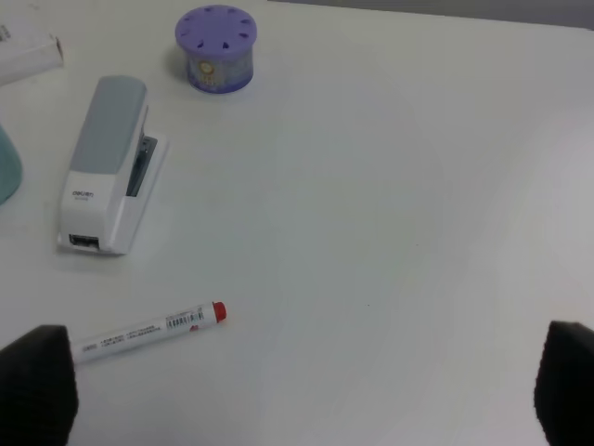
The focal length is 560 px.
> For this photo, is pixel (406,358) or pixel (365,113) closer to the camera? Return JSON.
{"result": "pixel (406,358)"}
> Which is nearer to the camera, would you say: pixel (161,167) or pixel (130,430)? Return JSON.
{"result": "pixel (130,430)"}
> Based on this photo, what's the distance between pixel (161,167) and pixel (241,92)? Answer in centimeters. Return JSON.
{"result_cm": 12.0}
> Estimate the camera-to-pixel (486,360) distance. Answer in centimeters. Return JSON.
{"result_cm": 39.7}
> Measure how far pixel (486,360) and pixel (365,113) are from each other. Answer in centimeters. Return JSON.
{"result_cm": 25.8}
